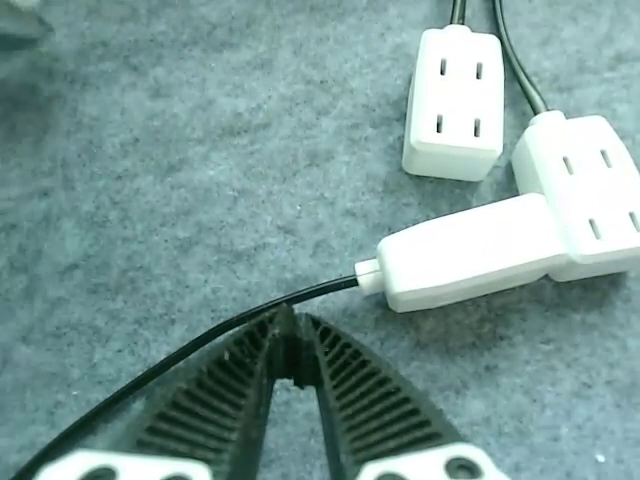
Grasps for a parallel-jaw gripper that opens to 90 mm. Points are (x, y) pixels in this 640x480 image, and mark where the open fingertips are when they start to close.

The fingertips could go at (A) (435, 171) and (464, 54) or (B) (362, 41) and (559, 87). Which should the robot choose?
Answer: B

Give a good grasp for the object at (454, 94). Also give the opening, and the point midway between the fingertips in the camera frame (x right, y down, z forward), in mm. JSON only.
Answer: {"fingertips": [[377, 103], [524, 115]], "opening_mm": 52, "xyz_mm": [43, -47, 162]}

